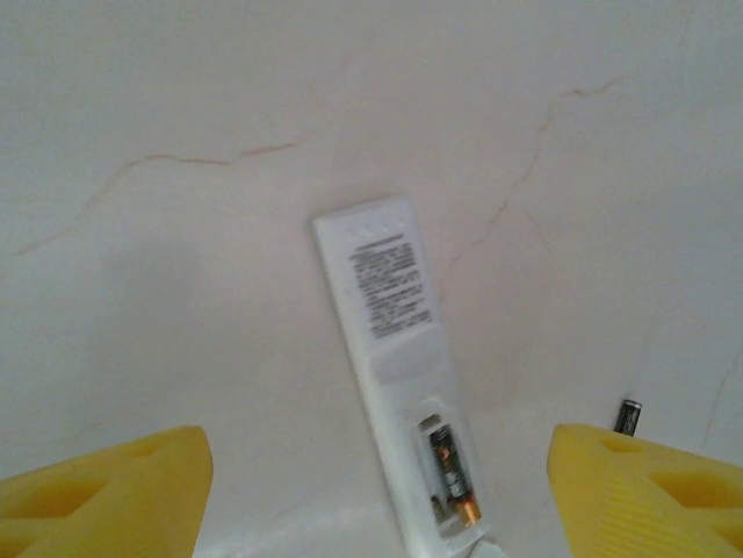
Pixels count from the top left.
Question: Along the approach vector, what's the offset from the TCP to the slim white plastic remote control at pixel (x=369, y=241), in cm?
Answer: Close to 12.5 cm.

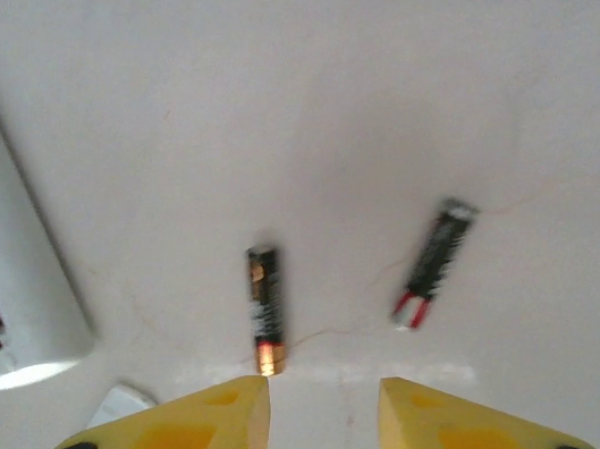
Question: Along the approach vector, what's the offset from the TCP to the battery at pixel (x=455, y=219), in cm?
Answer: Close to 5.1 cm.

